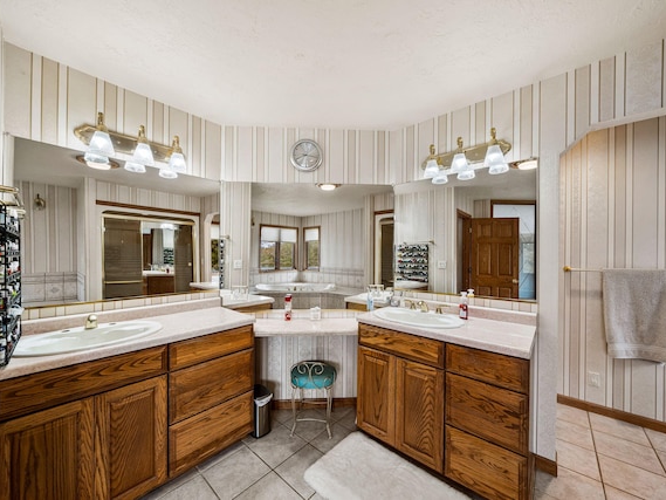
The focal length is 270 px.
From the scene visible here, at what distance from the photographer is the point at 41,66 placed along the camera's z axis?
5.11ft

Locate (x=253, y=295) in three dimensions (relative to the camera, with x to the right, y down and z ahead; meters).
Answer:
(-0.70, 0.40, 2.36)

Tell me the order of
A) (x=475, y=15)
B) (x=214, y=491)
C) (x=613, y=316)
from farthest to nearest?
(x=613, y=316) → (x=214, y=491) → (x=475, y=15)

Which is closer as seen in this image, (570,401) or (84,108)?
(84,108)

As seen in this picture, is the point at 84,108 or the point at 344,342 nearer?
the point at 84,108

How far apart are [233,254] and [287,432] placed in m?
1.47

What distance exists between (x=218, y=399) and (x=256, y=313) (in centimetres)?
74

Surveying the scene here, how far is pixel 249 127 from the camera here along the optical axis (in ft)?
7.75

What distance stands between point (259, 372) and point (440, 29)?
2686mm

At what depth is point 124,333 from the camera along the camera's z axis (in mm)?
1636

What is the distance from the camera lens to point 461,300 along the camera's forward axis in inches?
77.6

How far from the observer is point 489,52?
151cm

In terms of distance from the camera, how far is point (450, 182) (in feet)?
6.94

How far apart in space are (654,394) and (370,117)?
306 cm

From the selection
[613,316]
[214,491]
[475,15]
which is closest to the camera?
[475,15]

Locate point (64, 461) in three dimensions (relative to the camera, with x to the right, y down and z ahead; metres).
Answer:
(-1.19, 0.94, 1.20)

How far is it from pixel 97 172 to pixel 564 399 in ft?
13.5

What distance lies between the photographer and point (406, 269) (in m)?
2.34

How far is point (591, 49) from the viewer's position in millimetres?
1481

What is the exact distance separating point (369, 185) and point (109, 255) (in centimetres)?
201

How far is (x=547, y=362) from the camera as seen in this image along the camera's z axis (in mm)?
1709

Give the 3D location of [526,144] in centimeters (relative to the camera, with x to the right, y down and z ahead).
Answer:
(129, -71, 180)

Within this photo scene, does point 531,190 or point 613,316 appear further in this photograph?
point 613,316
